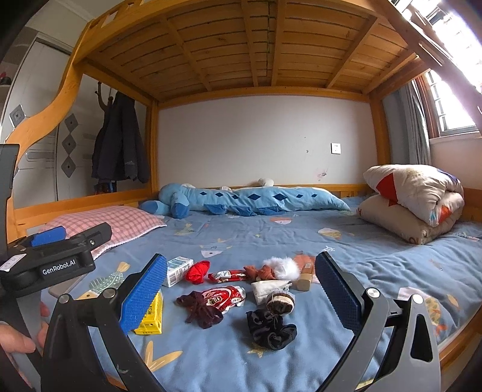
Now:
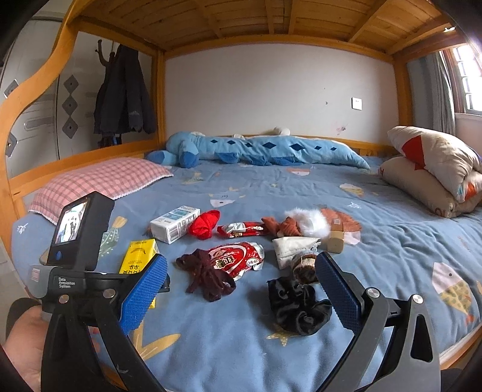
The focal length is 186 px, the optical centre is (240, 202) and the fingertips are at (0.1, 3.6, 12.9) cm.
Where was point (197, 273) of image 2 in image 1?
[193, 309]
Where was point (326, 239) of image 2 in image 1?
[295, 281]
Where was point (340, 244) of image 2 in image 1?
[308, 284]
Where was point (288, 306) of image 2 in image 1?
[261, 329]
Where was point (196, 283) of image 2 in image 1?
[193, 316]
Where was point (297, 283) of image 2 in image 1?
[269, 313]
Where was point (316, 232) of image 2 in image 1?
[287, 275]
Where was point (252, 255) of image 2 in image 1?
[236, 295]
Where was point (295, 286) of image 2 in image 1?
[267, 315]
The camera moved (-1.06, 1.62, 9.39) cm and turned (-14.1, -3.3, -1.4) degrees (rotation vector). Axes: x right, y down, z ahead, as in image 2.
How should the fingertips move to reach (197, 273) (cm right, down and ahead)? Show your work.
In image 1: (193, 309)
Lens distortion: too large to triangulate
Estimated depth ~ 24.3 cm
Right of the camera ~ -6.1 cm
Down from the camera ~ 10.0 cm
From the fingertips = (right, down, depth) - fingertips = (-6.1, 10.0, 24.3) - (0.1, 3.6, 12.9) = (-6.2, 6.4, 11.4) cm
Would closing now pinch that exact spot? no
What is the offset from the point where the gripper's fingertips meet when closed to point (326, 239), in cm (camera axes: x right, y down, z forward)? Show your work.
In image 1: (295, 281)
Lens distortion: too large to triangulate
Estimated depth ~ 30.1 cm
Right of the camera ~ 15.4 cm
Down from the camera ~ 6.6 cm
From the fingertips = (right, down, depth) - fingertips = (15.4, 6.6, 30.1) - (0.1, 3.6, 12.9) = (15.3, 3.0, 17.2) cm
Would closing now pinch that exact spot? no
